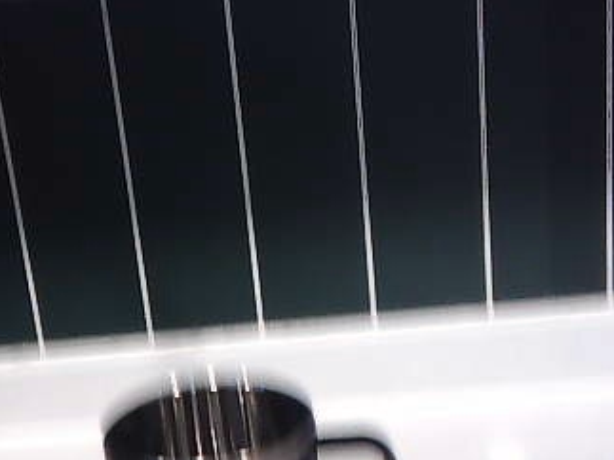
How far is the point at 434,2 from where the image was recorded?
0.544m

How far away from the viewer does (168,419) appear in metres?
0.371

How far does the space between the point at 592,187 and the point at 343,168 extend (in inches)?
6.22

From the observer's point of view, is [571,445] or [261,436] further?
[571,445]

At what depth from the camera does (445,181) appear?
570mm

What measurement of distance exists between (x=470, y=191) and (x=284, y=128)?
12.7 cm

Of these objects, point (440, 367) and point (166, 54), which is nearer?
point (166, 54)

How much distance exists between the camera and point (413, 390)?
589mm

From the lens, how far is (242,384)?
14.77 inches

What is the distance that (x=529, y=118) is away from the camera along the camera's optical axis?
563 mm

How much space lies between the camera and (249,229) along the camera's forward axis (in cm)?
57.0

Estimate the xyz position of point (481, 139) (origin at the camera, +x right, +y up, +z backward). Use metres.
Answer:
(0.109, 0.057, -0.565)

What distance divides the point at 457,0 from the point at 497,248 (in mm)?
159

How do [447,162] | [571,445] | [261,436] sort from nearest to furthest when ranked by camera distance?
[261,436] → [571,445] → [447,162]

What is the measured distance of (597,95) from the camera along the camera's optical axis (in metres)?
0.563

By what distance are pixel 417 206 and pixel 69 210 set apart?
22.8 cm

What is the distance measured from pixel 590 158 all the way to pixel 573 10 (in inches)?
3.62

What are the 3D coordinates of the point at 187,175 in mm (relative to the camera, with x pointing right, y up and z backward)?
(-78, 35, -559)

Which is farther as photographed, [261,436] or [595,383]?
[595,383]

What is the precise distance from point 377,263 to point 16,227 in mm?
242

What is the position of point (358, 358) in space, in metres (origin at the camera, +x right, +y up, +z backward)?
(0.034, -0.086, -0.582)

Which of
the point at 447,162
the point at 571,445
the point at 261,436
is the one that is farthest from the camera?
the point at 447,162

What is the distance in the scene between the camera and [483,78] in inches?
21.88
